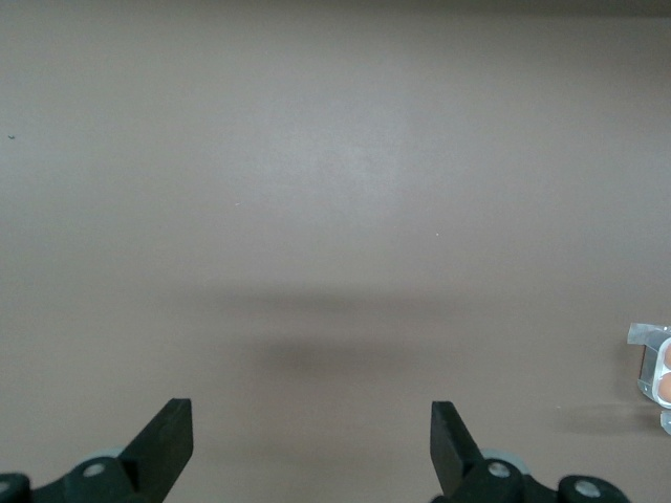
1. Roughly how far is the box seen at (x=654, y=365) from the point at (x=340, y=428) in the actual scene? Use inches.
Estimated: 17.5 inches.
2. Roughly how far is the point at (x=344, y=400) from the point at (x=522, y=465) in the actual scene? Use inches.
Estimated: 10.8 inches.
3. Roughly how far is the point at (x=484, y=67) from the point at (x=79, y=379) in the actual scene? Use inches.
Estimated: 27.8 inches.
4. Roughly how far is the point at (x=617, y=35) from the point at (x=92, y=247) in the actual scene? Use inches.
Estimated: 29.7 inches.
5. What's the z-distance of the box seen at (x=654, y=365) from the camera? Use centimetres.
About 55.3 centimetres from the camera.
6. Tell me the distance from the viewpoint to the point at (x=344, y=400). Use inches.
Estimated at 22.7 inches.
